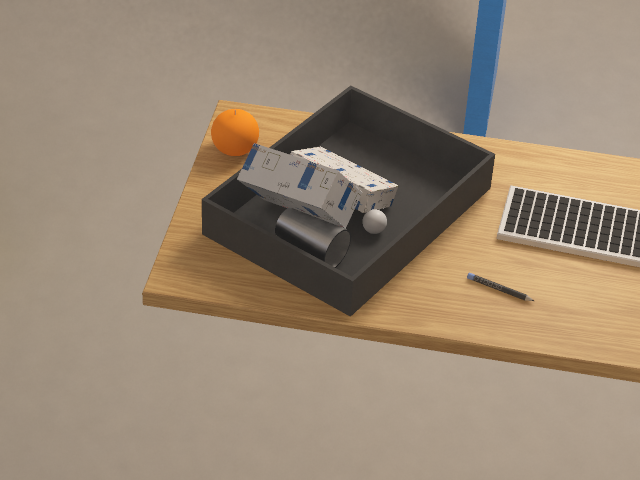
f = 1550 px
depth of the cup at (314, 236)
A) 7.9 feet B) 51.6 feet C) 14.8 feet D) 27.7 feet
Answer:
A
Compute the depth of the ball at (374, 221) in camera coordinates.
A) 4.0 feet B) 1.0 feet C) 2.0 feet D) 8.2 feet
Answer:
D
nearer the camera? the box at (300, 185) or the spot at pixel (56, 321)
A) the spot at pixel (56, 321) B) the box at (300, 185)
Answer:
B
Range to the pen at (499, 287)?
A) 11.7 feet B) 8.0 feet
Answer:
B
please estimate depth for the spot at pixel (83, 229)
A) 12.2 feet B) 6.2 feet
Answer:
A
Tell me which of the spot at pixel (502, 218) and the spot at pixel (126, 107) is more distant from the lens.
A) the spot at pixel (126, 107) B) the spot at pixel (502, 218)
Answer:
A
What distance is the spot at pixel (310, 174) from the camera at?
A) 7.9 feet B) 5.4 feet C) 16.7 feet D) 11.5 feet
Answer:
A
